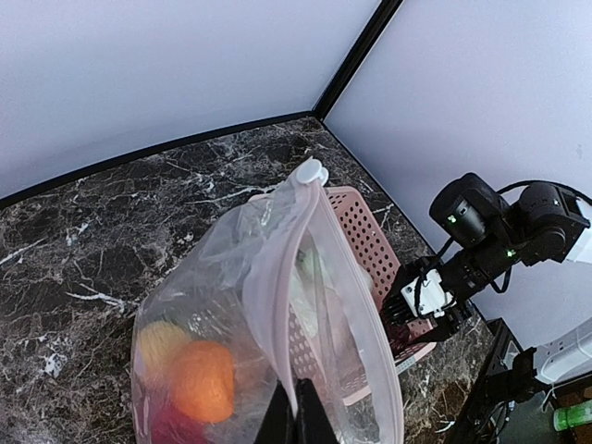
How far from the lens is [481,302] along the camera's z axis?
68.8cm

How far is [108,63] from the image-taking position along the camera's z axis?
343 mm

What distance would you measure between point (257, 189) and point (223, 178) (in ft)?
0.208

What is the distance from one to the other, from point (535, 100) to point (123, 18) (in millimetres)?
706

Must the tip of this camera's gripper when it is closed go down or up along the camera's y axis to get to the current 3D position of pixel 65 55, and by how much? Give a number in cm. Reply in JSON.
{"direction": "up", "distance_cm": 26.1}

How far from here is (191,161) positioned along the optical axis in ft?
1.731

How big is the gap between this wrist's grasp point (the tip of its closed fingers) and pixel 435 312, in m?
0.308

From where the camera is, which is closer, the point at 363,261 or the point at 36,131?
the point at 36,131

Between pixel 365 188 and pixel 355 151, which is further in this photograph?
pixel 355 151

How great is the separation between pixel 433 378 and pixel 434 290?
0.251m

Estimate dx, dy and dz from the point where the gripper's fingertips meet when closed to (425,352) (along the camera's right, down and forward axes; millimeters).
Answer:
(194, 132, 309)

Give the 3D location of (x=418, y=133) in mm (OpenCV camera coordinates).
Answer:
(301, -207, 672)

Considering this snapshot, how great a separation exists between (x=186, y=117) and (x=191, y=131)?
0.045 m

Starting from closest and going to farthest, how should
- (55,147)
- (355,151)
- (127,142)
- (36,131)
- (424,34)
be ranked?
(36,131) → (55,147) → (127,142) → (424,34) → (355,151)

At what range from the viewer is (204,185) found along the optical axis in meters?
0.511

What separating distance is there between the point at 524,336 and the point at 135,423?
0.847 meters

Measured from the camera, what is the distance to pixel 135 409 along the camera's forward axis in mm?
286

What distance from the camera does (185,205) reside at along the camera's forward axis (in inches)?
18.72

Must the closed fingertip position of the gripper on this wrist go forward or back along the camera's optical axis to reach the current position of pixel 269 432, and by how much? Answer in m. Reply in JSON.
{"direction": "back", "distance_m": 0.030}

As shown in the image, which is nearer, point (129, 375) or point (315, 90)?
point (129, 375)

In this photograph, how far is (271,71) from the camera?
1.919 feet

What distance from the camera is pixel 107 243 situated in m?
0.389

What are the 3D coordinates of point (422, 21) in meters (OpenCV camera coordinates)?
(0.294, -0.442, 0.556)

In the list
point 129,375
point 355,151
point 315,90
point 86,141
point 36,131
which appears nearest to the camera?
point 129,375

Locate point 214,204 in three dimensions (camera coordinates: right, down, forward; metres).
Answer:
(-0.118, -0.030, 0.499)

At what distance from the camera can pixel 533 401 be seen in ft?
1.765

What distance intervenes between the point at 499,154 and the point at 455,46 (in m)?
0.244
